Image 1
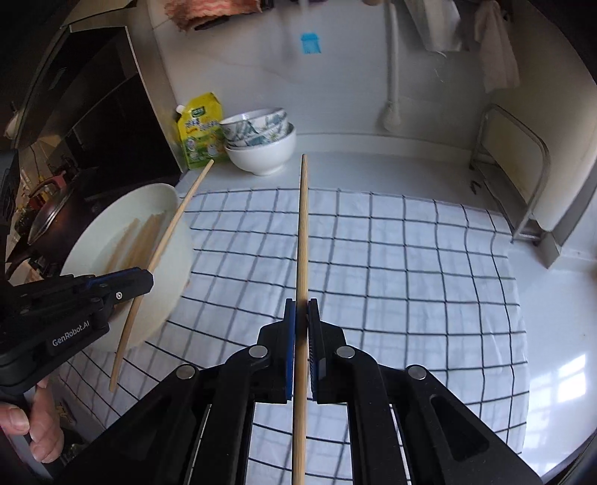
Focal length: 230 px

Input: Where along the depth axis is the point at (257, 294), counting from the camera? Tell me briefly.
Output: That's 26.0 centimetres.
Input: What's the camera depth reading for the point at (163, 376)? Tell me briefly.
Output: The point at (163, 376) sits about 20.4 centimetres away.
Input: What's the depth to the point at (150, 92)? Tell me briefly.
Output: It's about 31.3 centimetres away.
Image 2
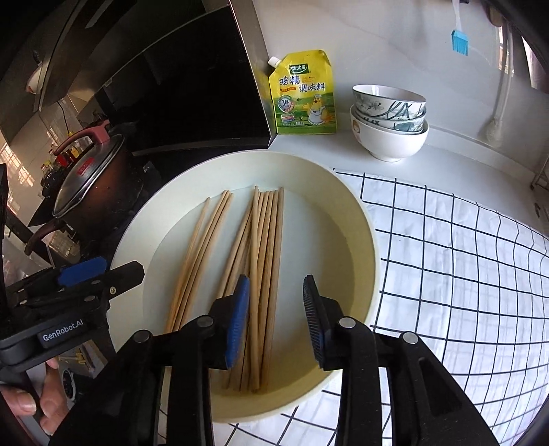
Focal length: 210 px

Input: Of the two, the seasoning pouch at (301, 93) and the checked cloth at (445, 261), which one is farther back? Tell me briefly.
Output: The seasoning pouch lies farther out.
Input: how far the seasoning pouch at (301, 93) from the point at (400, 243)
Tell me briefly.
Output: It comes to 32.0 centimetres.
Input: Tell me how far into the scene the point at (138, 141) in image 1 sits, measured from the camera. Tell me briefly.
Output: Its depth is about 40.6 centimetres.
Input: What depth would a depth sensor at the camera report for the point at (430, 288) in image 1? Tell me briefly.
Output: Looks like 23.2 centimetres.
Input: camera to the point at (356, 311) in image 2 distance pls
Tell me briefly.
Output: 15.9 centimetres from the camera.
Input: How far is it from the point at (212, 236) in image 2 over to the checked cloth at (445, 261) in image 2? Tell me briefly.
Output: ~29.7 centimetres
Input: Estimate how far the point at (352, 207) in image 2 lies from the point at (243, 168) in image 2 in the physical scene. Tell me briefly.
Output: approx 15.3 centimetres
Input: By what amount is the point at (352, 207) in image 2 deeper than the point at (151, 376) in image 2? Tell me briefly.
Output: 13.6 centimetres farther.
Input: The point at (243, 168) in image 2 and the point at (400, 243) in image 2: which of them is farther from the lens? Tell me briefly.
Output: The point at (243, 168) in image 2.
